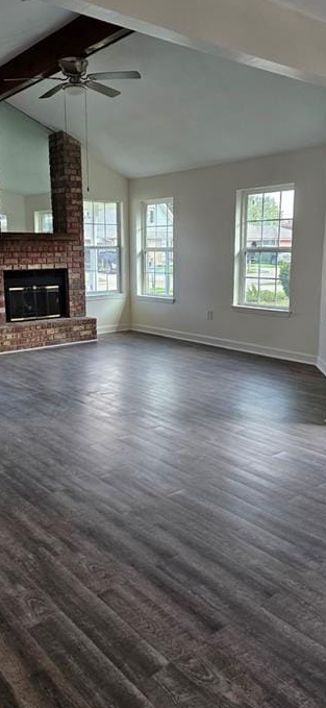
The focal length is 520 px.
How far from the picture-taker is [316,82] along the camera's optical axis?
11.1 feet

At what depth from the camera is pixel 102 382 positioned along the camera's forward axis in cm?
539

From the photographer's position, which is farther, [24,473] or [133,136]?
[133,136]

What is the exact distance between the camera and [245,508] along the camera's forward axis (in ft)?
9.22

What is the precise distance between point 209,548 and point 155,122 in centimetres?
546

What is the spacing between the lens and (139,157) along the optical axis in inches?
295

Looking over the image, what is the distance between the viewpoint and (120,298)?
8.75 meters

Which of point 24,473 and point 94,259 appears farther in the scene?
point 94,259

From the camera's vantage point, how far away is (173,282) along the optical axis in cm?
802

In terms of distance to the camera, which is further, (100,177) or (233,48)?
(100,177)

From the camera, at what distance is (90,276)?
8373 mm

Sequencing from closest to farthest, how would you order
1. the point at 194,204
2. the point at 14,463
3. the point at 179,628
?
the point at 179,628 < the point at 14,463 < the point at 194,204

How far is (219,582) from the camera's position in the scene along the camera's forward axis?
2.21m

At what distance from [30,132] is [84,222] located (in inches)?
59.2

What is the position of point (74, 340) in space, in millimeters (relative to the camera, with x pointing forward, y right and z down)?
(7626, -1294, -200)

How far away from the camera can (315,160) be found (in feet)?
19.0

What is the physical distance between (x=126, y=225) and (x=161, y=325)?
178cm

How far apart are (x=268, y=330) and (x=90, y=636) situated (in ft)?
16.9

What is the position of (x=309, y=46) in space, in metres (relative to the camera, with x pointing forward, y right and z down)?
(3.16, 0.90, -1.88)

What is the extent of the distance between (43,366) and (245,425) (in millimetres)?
2912

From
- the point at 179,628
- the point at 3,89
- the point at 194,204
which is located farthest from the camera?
the point at 194,204

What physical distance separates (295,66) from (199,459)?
98.6 inches

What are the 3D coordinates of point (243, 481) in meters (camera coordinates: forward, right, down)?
(3.13, 0.47, 0.75)
